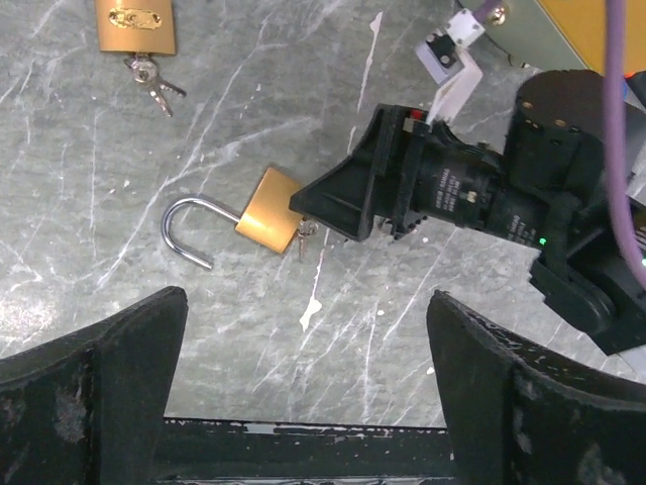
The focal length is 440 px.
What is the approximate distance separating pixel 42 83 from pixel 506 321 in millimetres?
550

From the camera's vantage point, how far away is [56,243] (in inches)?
14.20

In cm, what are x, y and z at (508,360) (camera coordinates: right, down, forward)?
(3.7, 2.3, 8.6)

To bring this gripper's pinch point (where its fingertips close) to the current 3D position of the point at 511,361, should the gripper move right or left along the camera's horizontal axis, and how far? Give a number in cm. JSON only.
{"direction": "right", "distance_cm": 4.3}

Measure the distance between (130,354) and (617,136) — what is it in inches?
9.32

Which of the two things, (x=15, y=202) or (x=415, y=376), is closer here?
(x=15, y=202)

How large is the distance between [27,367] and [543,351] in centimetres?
10.2

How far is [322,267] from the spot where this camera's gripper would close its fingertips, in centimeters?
30.1

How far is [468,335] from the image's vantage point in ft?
0.348

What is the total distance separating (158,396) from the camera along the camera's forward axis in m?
0.123

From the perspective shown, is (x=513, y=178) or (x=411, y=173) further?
(x=411, y=173)

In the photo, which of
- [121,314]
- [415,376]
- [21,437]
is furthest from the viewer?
[415,376]

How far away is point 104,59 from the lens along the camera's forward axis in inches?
13.86

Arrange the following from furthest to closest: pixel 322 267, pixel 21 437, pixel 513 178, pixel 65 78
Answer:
pixel 322 267 → pixel 65 78 → pixel 513 178 → pixel 21 437

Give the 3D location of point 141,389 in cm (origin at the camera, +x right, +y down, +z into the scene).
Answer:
(-4.7, 3.8, 11.2)

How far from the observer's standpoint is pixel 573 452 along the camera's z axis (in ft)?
0.204

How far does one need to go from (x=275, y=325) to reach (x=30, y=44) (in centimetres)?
31.4

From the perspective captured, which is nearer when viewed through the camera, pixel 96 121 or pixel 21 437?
pixel 21 437

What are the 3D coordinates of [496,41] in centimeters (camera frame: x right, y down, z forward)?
(18.0, -20.8, 45.1)

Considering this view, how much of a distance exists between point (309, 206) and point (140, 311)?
24.9 centimetres

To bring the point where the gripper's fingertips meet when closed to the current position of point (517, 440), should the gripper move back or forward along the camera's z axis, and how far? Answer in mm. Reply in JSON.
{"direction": "back", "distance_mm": 69}

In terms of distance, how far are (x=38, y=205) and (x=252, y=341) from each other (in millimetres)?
222

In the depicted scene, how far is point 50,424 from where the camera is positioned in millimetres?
75

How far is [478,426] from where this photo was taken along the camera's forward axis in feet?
0.326

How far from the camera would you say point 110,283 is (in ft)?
1.249

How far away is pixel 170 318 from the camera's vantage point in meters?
0.133

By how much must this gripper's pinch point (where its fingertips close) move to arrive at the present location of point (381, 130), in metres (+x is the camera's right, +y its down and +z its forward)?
(0.046, -0.096, 0.153)
